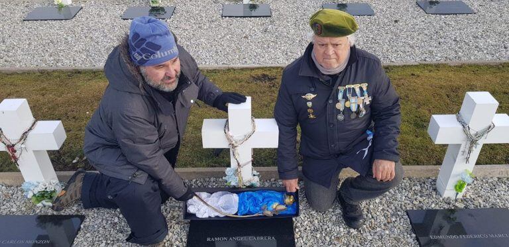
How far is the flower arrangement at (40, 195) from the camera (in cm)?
374.8
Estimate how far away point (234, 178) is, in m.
3.768
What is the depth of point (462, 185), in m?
3.631
